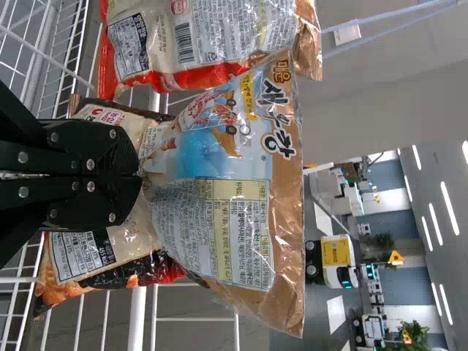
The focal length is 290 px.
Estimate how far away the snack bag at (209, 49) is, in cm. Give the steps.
Real size: about 20.1 cm
Endpoints: (100, 49), (320, 49)
Size in the image = 320 - 100 = 220 px
Distance from the camera = focal length * real size / size in the image = 290 * 20.1 / 220 = 26.5 cm
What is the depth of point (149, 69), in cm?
24.9
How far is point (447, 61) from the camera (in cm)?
119.3
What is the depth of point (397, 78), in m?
1.274
